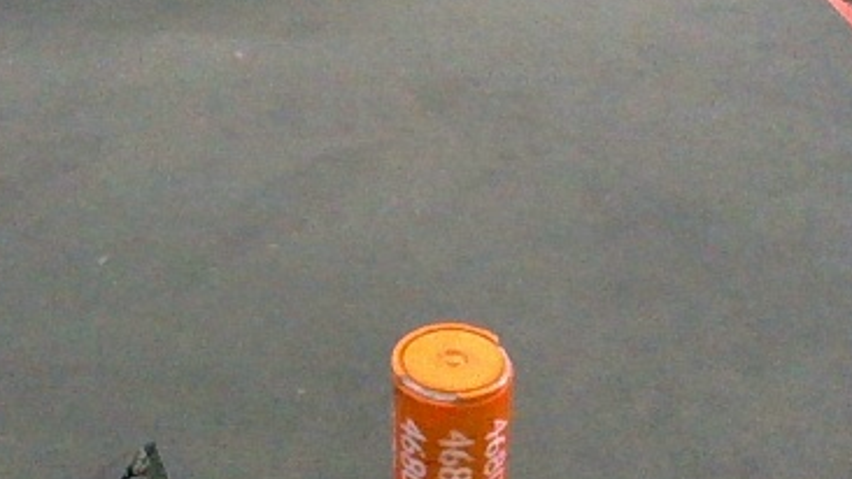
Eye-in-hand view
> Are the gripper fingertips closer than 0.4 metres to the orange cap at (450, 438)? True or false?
True.
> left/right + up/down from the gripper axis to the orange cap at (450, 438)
Left by 0.003 metres; down by 0.155 metres.
